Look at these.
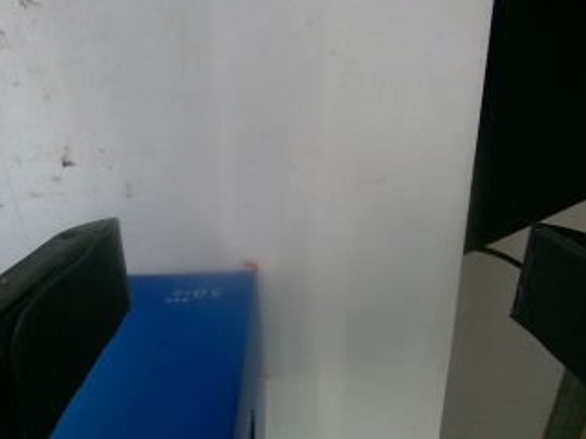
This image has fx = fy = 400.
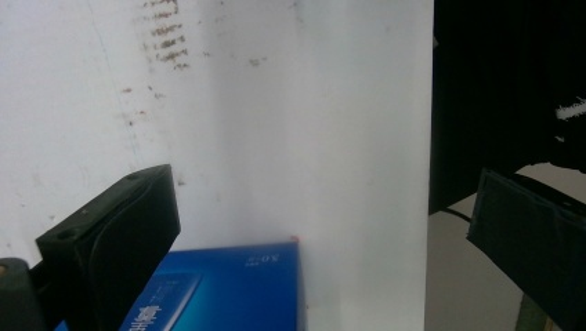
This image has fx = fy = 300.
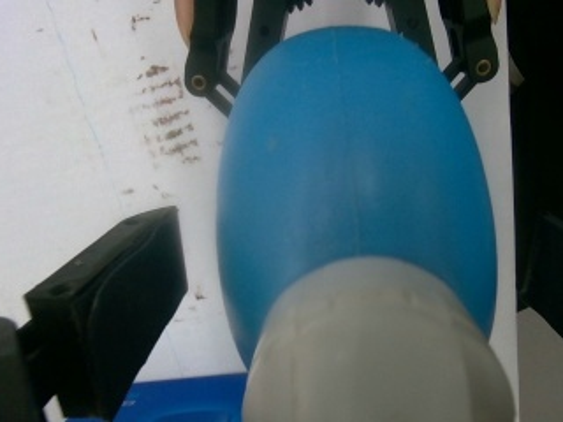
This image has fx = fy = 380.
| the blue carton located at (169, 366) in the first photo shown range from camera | 18.8 centimeters |
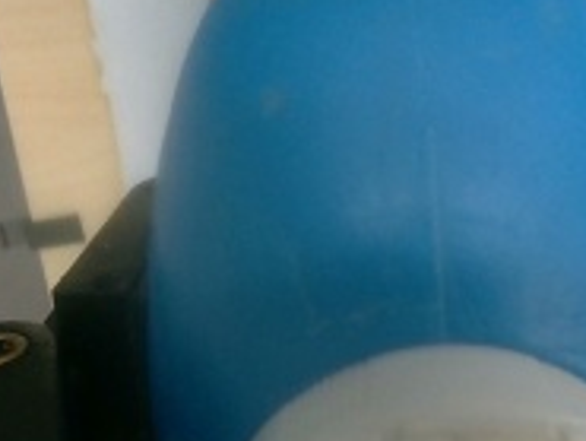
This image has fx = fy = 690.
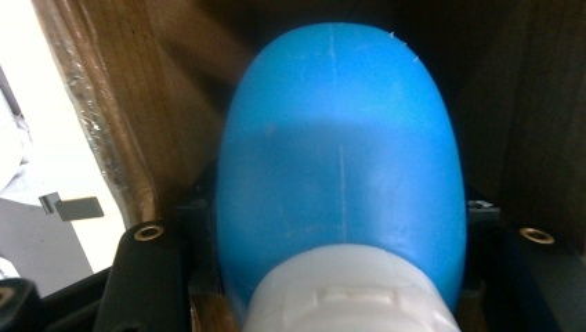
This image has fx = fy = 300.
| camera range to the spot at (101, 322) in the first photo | 8.2 centimeters |
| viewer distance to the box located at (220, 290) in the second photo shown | 26.9 centimeters |
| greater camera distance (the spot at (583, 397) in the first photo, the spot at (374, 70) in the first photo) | the spot at (583, 397) in the first photo |
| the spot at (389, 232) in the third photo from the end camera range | 7.6 centimeters |
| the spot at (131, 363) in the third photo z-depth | 8.1 centimeters |
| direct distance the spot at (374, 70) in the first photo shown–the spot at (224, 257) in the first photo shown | 15.2 centimeters |
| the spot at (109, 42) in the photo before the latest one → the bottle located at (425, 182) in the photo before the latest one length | 42.7 centimeters |
